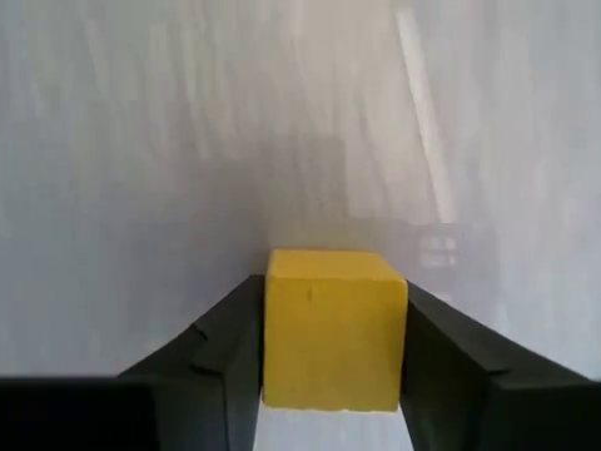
Let me know the depth of the surface at (x=100, y=204). Reply in plain English. -> 11.4 cm, roughly.
Estimate depth: the surface at (x=513, y=337). Reply in plain English. -> It's about 12.0 cm away.
Depth estimate for the surface at (x=408, y=312), please. Reply in plain English. -> Estimated at 8.7 cm.
What's the camera depth reading for the surface at (x=74, y=120)? Reply in plain English. -> Around 11.1 cm.
Determine whether the surface at (x=226, y=217) is located at a distance greater than 6 cm from the camera. True or false? -> true
